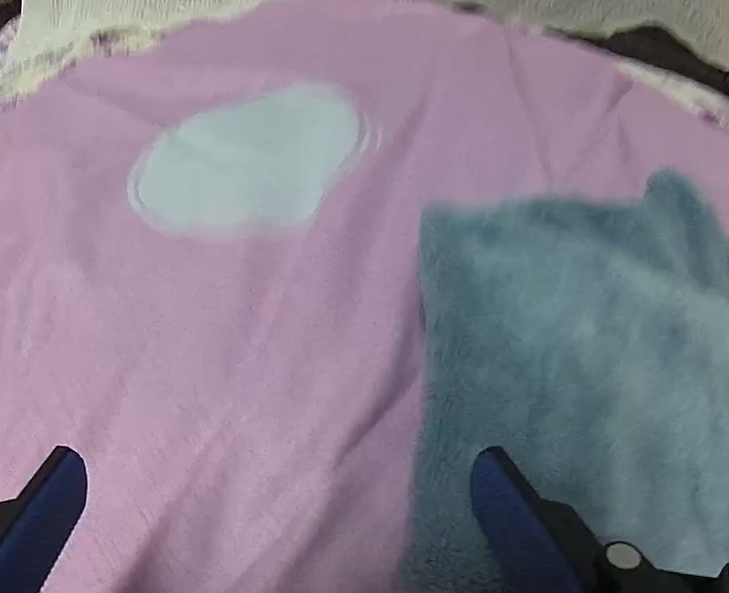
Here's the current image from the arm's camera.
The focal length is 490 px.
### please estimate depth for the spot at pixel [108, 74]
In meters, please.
It's 0.409 m away.

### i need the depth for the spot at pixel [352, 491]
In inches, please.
Its depth is about 5.6 in.

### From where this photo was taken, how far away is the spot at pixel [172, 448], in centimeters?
15.7 cm from the camera.

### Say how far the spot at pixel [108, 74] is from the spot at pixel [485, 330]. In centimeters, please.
About 44.7 cm.

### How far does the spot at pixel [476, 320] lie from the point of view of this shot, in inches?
That's 6.4 in.

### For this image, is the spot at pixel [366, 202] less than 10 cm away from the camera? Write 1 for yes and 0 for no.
0

